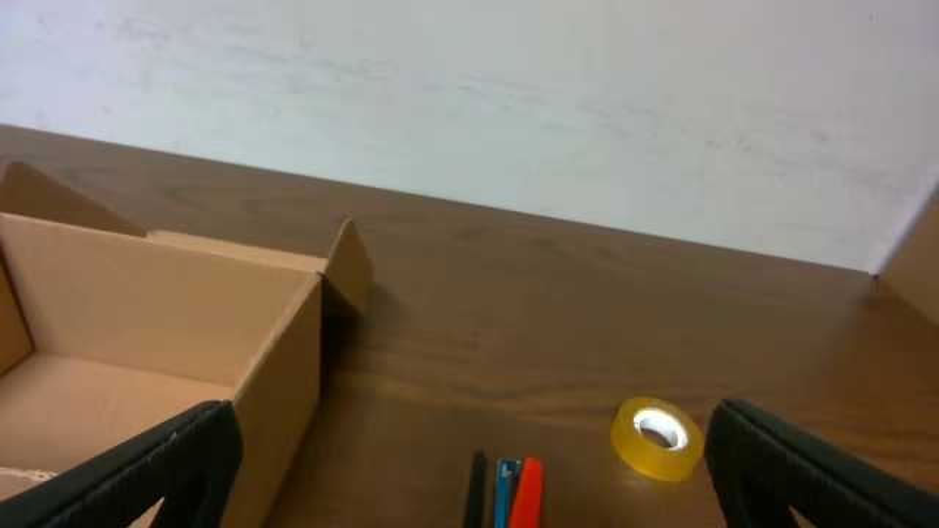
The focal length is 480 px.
I'd like the distance from the camera to the tape roll.
A: 33 cm
B: 18 cm
Answer: A
Sideways, where's the tape roll compared to the fingertips?
A: left 12 cm
B: right 12 cm
Answer: B
